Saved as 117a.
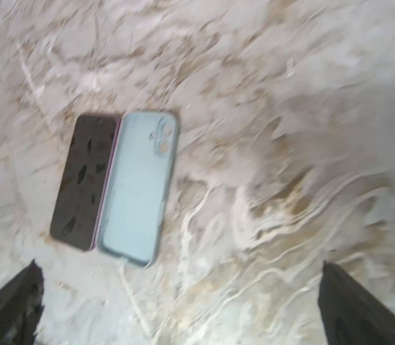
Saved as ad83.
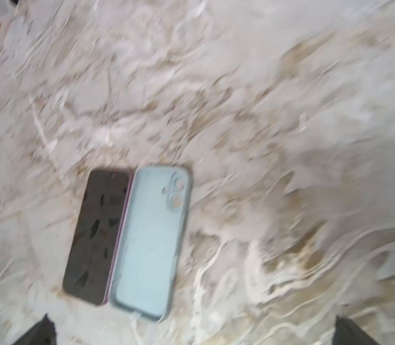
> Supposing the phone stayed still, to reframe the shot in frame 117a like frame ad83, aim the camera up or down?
up
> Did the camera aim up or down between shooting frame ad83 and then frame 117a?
down
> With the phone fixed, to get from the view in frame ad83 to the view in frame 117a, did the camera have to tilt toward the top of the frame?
no
